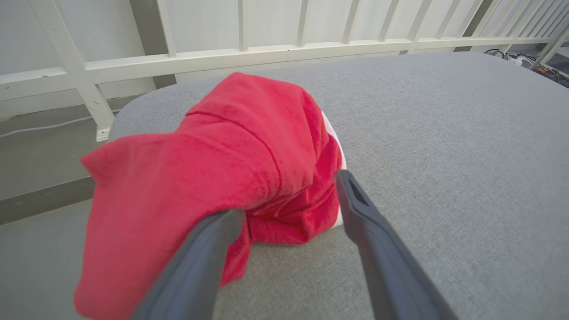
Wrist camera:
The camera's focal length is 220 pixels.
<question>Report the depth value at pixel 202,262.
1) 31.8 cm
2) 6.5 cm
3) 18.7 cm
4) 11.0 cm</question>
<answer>2</answer>
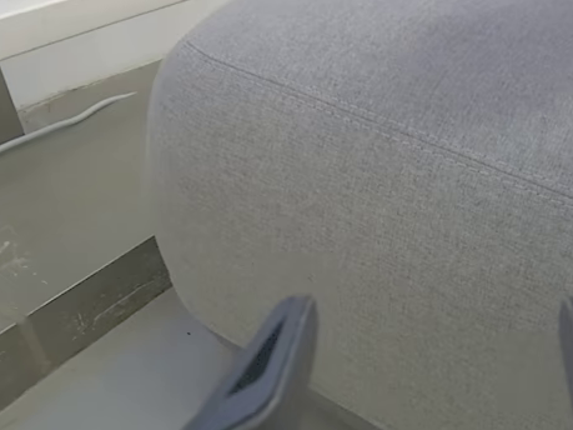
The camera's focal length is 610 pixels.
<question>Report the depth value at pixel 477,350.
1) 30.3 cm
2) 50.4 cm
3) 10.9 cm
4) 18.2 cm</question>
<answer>1</answer>
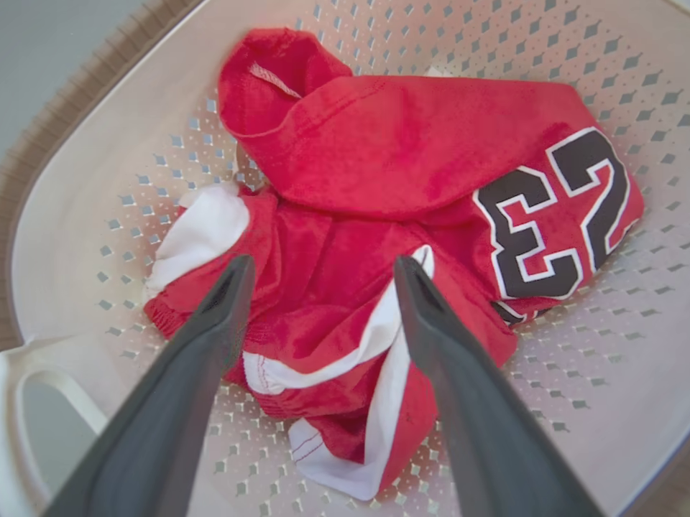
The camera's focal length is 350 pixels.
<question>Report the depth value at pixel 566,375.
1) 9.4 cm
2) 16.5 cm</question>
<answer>2</answer>
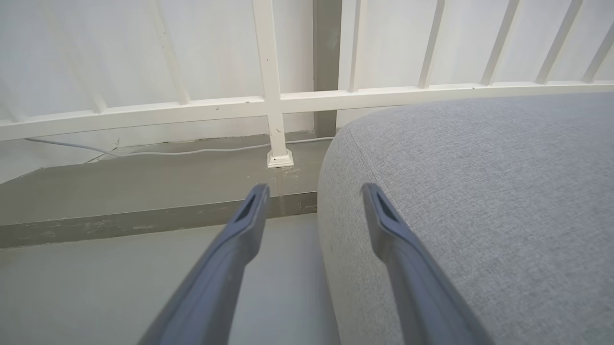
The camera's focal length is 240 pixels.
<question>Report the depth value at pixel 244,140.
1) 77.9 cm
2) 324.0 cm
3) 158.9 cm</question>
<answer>1</answer>
